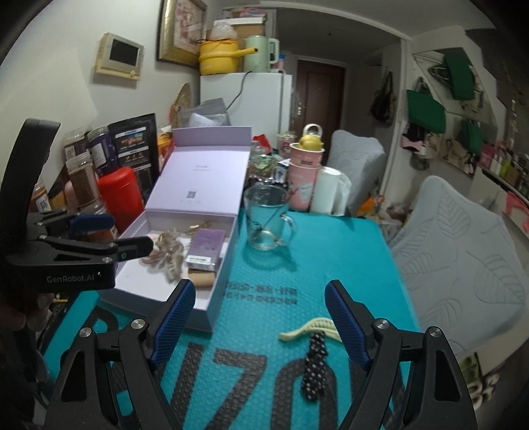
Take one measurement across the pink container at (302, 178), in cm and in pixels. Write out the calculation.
True size ≈ 6.4 cm
Edges: (288, 183), (312, 189)
Size in pixels = √((312 − 288)² + (189 − 183)²) = 25 px
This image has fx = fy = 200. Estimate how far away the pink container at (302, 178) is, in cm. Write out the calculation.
Distance from the camera = focal length × true size ÷ size in pixels = 200 × 6.4 ÷ 25 = 51.2 cm
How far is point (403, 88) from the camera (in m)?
1.159
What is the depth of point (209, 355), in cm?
22.4
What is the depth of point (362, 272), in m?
0.352
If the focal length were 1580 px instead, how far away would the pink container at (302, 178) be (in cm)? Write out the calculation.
Distance from the camera = focal length × true size ÷ size in pixels = 1580 × 6.4 ÷ 25 = 404.5 cm
